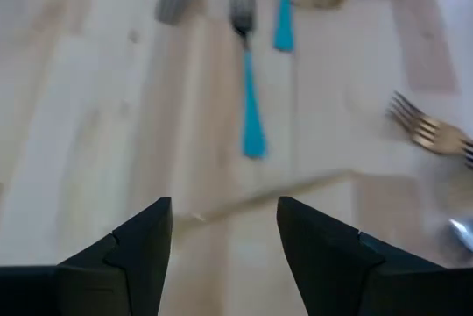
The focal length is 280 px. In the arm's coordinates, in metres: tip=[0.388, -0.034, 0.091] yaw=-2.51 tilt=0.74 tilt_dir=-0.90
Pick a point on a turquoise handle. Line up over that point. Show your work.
Turquoise handle: at (253, 135)
Spot straight below the gripper: (219, 239)
Error right in the picture ≈ 0.029 m
Error up in the picture ≈ 0.077 m
Picture right, in the arm's axes = (cos(yaw), sin(yaw)) = (cos(-2.51), sin(-2.51)) = (-0.807, -0.590)
Picture up, in the arm's axes = (-sin(yaw), cos(yaw)) = (0.590, -0.807)
Move = error right × picture right + error up × picture up = 0.029 × (-0.807, -0.590) + 0.077 × (0.590, -0.807) = (0.022, -0.079) m
Target = tip + move = (0.388, -0.034) + (0.022, -0.079) = (0.410, -0.113) m
Length of the move = √(0.022² + (-0.079)²) = 0.082 m
Lined up already (within 0.02 m)? 0.082 ≥ 0.02, so no
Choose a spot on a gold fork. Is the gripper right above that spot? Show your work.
Gold fork: at (434, 134)
Spot straight below the gripper: (219, 239)
Error right in the picture ≈ 0.163 m
Error up in the picture ≈ 0.073 m
Picture right, in the arm's axes = (cos(yaw), sin(yaw)) = (cos(-2.51), sin(-2.51)) = (-0.807, -0.590)
Picture up, in the arm's axes = (-sin(yaw), cos(yaw)) = (0.590, -0.807)
Move = error right × picture right + error up × picture up = 0.163 × (-0.807, -0.590) + 0.073 × (0.590, -0.807) = (-0.088, -0.155) m
Target = tip + move = (0.388, -0.034) + (-0.088, -0.155) = (0.300, -0.189) m
Length of the move = √((-0.088)² + (-0.155)²) = 0.178 m
Lined up (within 0.02 m)? 0.178 ≥ 0.02, so no
